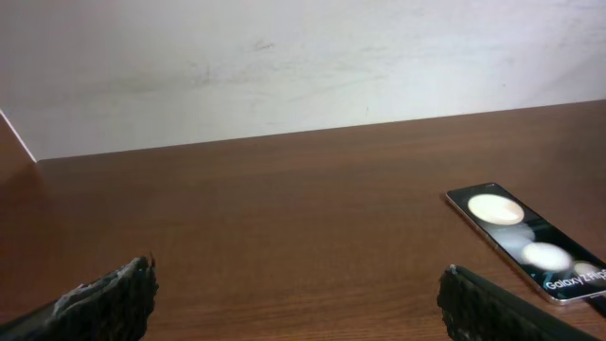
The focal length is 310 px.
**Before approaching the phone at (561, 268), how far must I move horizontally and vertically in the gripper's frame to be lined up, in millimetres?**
Right 237 mm, down 131 mm.

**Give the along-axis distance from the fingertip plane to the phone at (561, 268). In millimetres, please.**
141 mm.

